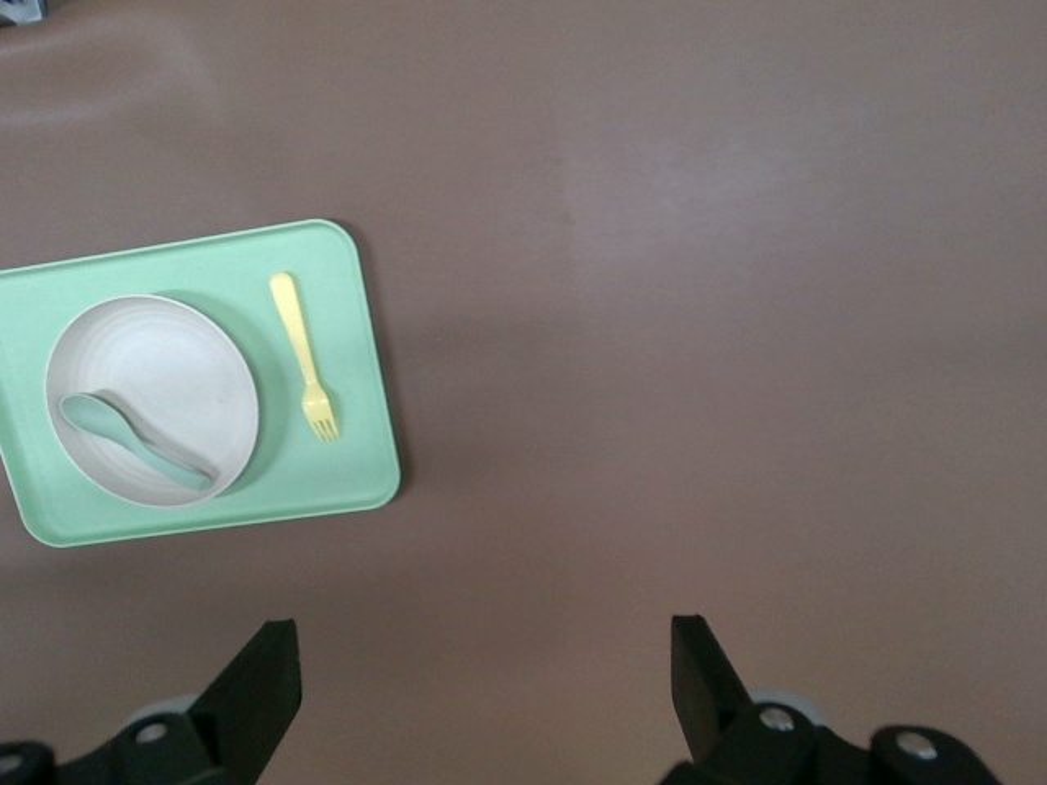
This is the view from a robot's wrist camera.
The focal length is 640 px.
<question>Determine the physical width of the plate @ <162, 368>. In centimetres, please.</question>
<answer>around 19.7 centimetres</answer>
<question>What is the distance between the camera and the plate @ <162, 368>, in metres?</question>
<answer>around 0.580 metres</answer>
